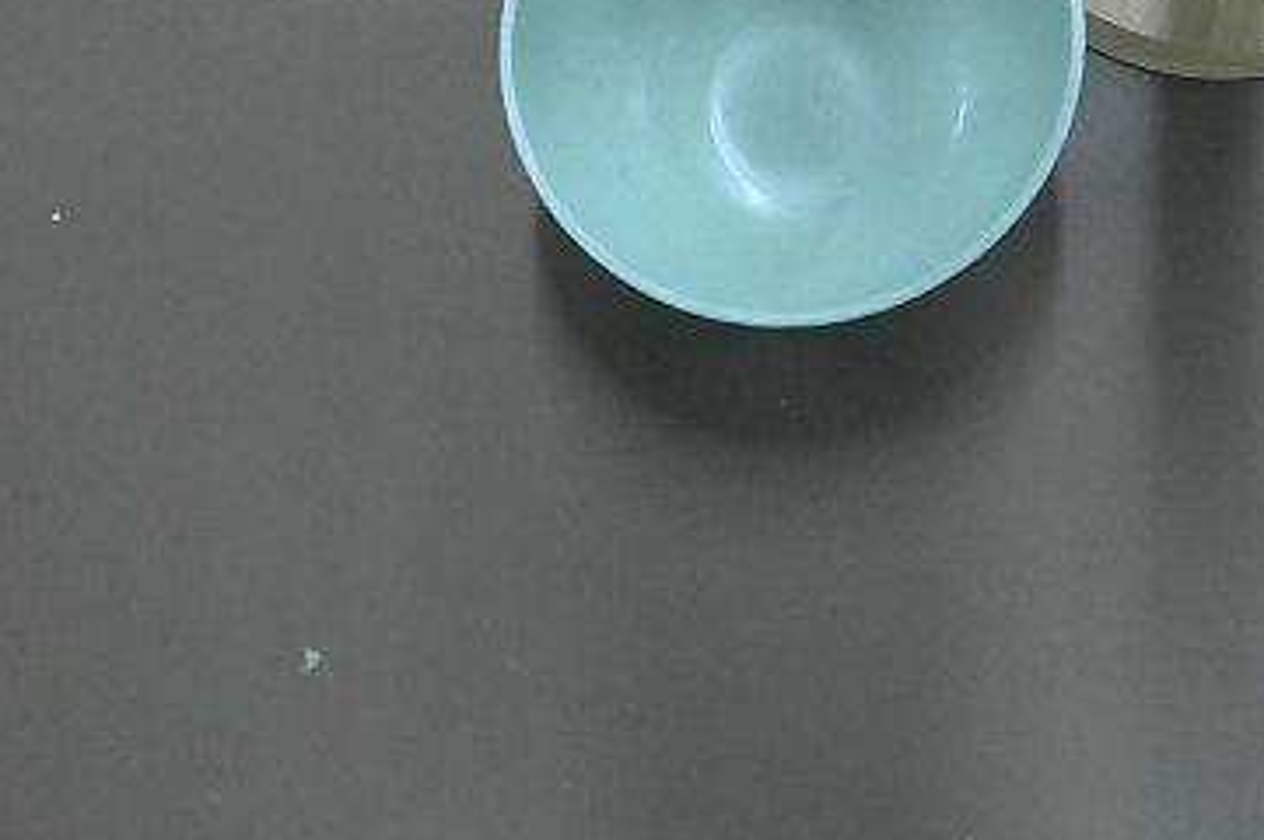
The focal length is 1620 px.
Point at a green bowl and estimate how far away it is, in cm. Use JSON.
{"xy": [789, 26], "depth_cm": 41.8}
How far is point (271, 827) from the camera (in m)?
0.401
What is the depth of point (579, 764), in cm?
39.8
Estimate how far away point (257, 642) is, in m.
0.409
